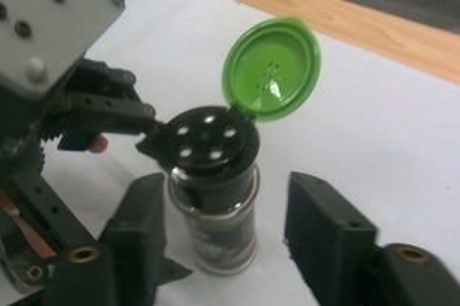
the green lid width (mm)	40
the green lid depth estimate (mm)	135
